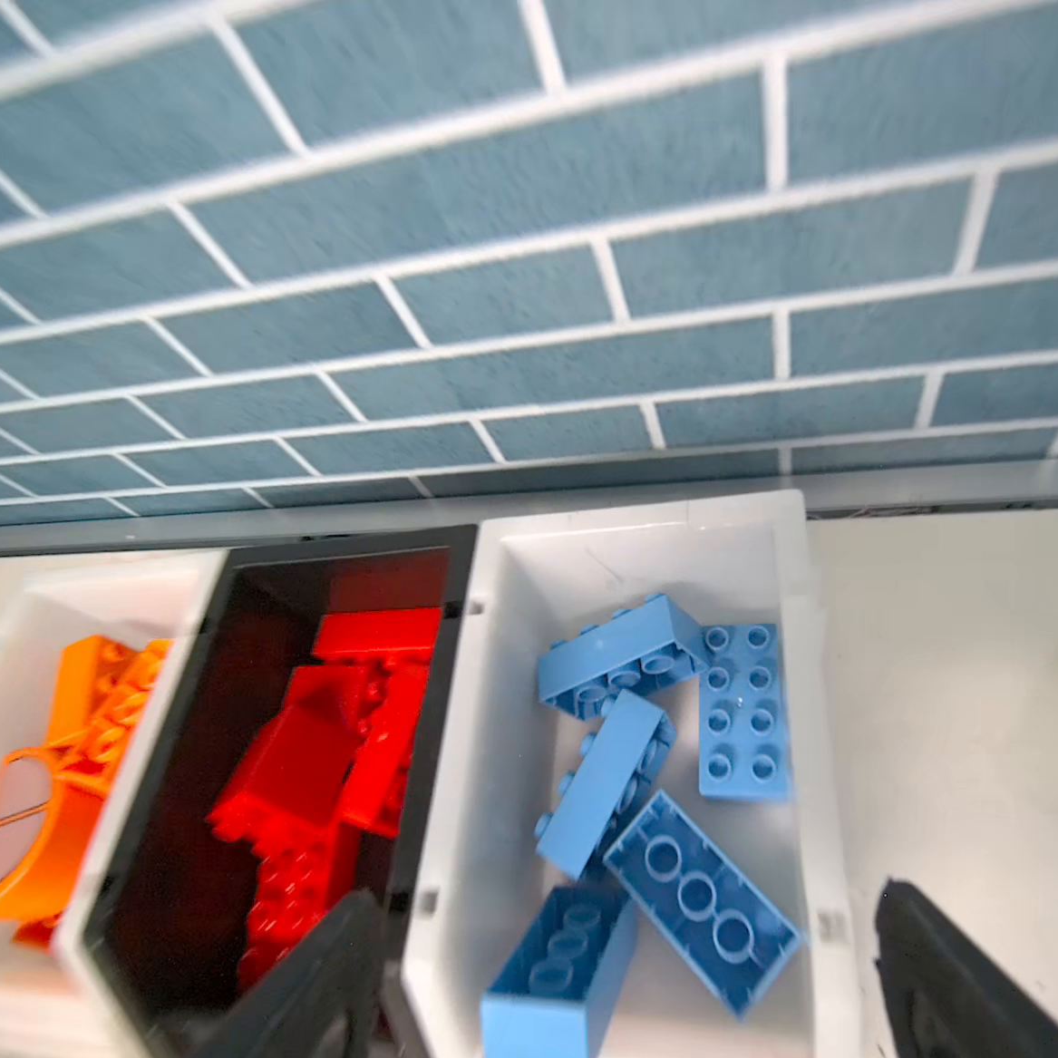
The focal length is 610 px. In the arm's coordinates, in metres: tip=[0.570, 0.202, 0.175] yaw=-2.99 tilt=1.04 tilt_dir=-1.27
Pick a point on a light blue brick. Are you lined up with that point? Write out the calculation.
Light blue brick: pixel (625, 750)
Spot straight below the gripper: (716, 945)
Offset right in the picture ≈ -0.028 m
Offset up in the picture ≈ 0.060 m
Picture right, in the arm's axes = (cos(yaw), sin(yaw)) = (cos(-2.99), sin(-2.99)) = (-0.989, -0.151)
Picture up, in the arm's axes = (-sin(yaw), cos(yaw)) = (0.151, -0.989)
Move = offset right · picture right + offset up · picture up = -0.028 · (-0.989, -0.151) + 0.060 · (0.151, -0.989) = (0.037, -0.055) m
Goal = tip + move = (0.570, 0.202) + (0.037, -0.055) = (0.607, 0.147) m
Distance to move = √(0.037² + (-0.055)²) = 0.066 m
Lined up (within 0.02 m)? 0.066 ≥ 0.02, so no
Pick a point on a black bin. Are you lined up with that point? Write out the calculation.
Black bin: pixel (165, 935)
Spot straight below the gripper: (716, 945)
Offset right in the picture ≈ -0.197 m
Offset up in the picture ≈ 0.002 m
Picture right, in the arm's axes = (cos(yaw), sin(yaw)) = (cos(-2.99), sin(-2.99)) = (-0.989, -0.151)
Picture up, in the arm's axes = (-sin(yaw), cos(yaw)) = (0.151, -0.989)
Move = offset right · picture right + offset up · picture up = -0.197 · (-0.989, -0.151) + 0.002 · (0.151, -0.989) = (0.195, 0.028) m
Goal = tip + move = (0.570, 0.202) + (0.195, 0.028) = (0.765, 0.230) m
Distance to move = √(0.195² + 0.028²) = 0.197 m
Lined up (within 0.02 m)? 0.197 ≥ 0.02, so no
